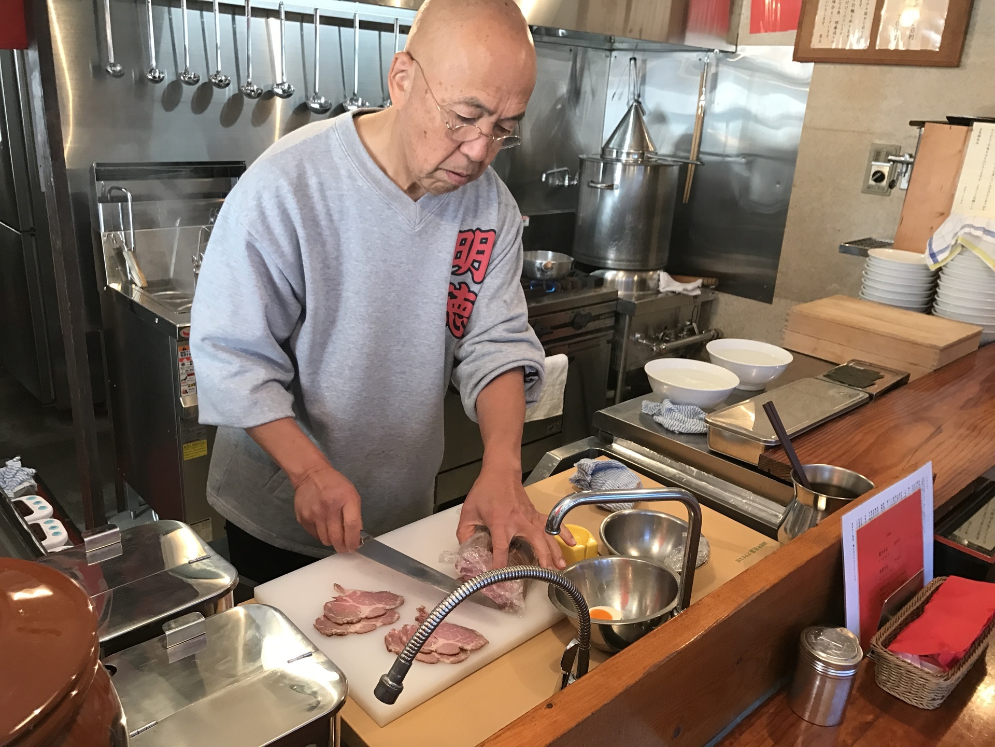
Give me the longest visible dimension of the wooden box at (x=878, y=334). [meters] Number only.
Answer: 0.43
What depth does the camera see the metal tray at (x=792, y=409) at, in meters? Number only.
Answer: 2.01
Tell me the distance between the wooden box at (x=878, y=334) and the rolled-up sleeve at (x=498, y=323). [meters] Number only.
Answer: 1.00
